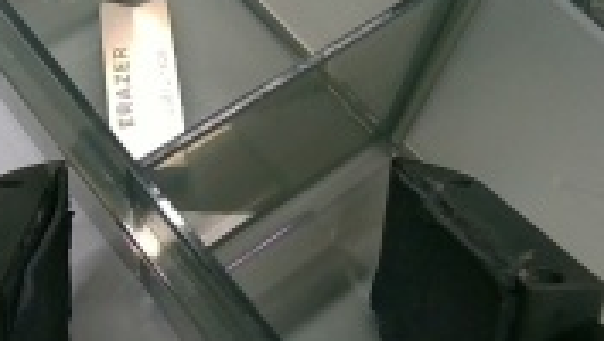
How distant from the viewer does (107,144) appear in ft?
0.236

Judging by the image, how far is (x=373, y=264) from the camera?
0.377 feet

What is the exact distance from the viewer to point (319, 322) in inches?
4.29

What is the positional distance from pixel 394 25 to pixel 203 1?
57mm

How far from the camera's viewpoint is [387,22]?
0.085 meters

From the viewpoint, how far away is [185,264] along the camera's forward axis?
7.0 cm

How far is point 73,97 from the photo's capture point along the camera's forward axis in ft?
0.239

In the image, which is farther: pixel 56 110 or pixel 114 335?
pixel 114 335

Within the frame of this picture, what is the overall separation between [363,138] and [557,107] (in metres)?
0.030

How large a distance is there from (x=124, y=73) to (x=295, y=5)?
30 mm

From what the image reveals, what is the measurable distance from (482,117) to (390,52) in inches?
0.75

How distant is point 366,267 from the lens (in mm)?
114

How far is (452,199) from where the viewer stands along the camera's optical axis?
81 millimetres

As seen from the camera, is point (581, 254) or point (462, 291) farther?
point (581, 254)

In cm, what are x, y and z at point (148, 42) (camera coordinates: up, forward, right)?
(2.1, 12.1, -2.6)

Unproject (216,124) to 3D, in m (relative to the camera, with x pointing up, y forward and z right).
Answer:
(0.005, 0.076, -0.009)

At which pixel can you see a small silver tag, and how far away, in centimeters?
(141, 76), 11.8 centimeters
